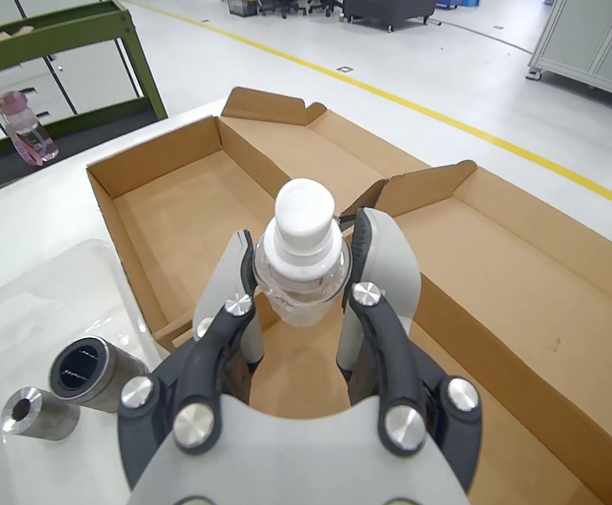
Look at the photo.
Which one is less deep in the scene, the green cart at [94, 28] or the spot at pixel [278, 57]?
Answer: the green cart at [94, 28]
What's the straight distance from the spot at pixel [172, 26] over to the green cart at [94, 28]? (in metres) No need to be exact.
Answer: 3.66 metres
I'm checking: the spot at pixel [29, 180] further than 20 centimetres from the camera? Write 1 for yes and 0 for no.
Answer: 1
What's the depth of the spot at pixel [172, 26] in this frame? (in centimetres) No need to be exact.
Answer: 319 centimetres
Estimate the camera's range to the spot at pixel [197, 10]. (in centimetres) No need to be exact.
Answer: 365 centimetres
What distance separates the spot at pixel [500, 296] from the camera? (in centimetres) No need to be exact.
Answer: 26 centimetres
